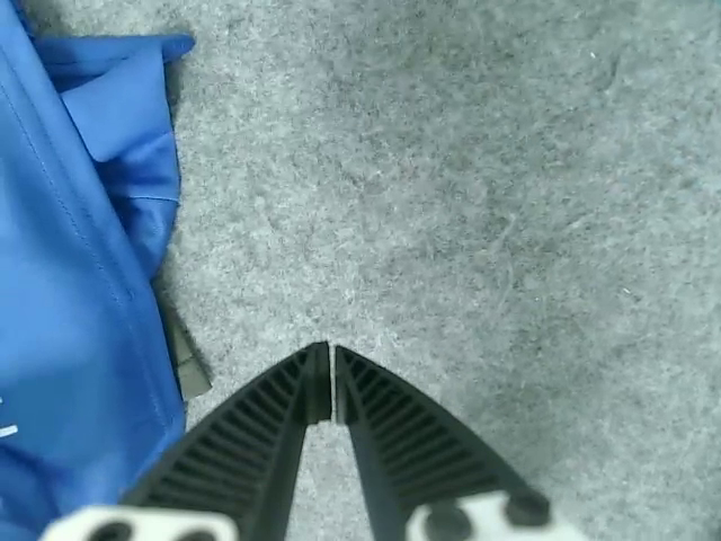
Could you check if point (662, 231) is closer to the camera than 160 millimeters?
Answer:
no
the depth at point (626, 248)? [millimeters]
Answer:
228 millimeters
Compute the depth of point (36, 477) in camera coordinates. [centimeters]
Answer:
18.9 centimeters
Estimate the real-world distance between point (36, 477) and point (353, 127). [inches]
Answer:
7.3 inches
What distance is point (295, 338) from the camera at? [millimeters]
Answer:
244 millimeters
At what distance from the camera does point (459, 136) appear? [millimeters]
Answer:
220 millimeters
